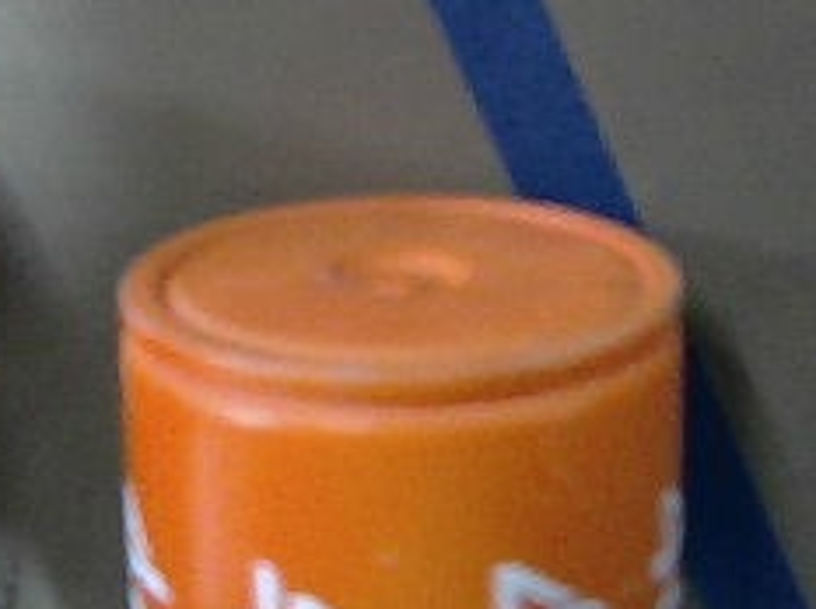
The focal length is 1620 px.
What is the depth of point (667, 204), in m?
0.161
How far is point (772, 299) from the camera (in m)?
0.164
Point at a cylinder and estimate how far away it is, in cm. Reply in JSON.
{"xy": [404, 400], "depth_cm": 11.8}
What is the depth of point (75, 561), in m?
0.165
